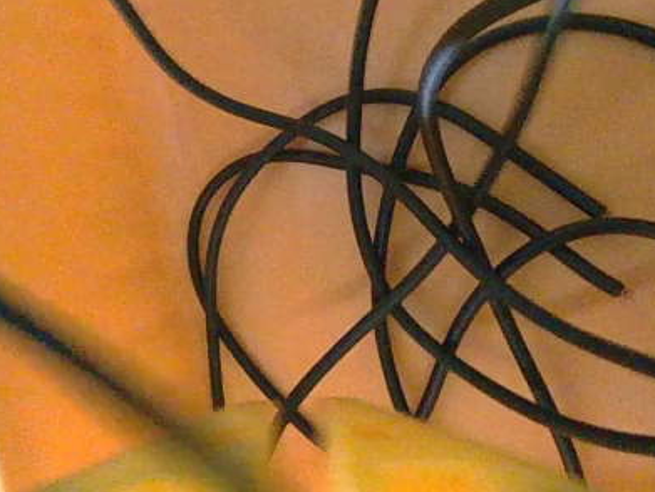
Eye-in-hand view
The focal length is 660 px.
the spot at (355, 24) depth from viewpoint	14.1 centimetres
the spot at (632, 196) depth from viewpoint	12.3 centimetres
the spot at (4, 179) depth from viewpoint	14.0 centimetres
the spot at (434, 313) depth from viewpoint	14.8 centimetres
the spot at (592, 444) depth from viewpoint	13.3 centimetres
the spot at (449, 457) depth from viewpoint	7.5 centimetres
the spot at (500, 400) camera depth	13.9 centimetres
